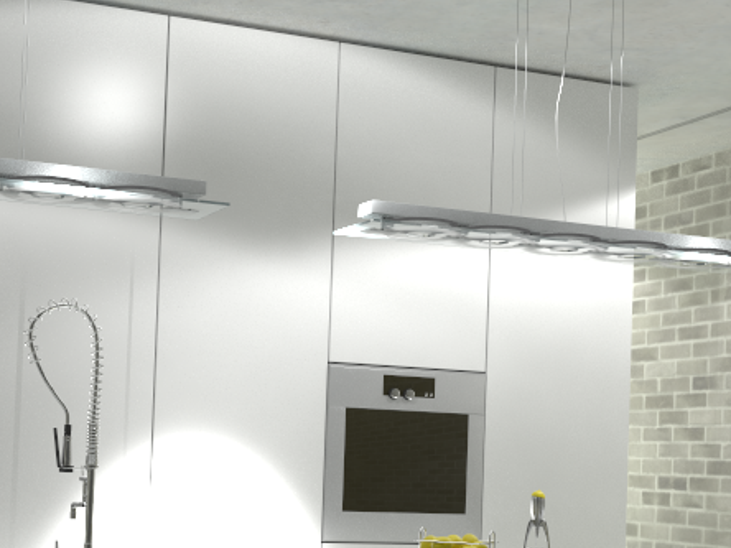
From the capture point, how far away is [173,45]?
18.2ft

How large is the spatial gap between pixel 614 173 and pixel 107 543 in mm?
2676

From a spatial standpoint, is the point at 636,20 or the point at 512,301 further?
the point at 512,301

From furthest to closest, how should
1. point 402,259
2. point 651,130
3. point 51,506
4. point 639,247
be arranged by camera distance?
point 651,130 > point 402,259 > point 51,506 > point 639,247

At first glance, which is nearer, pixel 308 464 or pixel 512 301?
pixel 308 464

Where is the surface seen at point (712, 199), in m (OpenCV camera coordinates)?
(1.77, -0.37, 7.66)

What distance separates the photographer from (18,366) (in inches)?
203

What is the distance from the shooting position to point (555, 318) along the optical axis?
20.1 feet

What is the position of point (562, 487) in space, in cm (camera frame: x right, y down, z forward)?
(82, 89, 606)

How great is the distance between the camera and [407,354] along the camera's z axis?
5.82 meters

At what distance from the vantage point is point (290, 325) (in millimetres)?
5626

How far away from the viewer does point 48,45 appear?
534 cm

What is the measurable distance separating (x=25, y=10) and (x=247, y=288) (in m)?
1.29

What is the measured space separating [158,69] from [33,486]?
63.6 inches

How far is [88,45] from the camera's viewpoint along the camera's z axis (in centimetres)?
540

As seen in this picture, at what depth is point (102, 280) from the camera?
5332 mm

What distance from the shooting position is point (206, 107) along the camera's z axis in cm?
558

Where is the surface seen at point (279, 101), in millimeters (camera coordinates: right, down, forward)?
(-336, -662, 5706)

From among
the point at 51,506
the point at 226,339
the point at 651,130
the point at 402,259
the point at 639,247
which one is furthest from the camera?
the point at 651,130

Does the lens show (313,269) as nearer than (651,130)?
Yes

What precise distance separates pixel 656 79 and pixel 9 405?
120 inches

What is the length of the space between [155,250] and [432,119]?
1298mm

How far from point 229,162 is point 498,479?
168cm
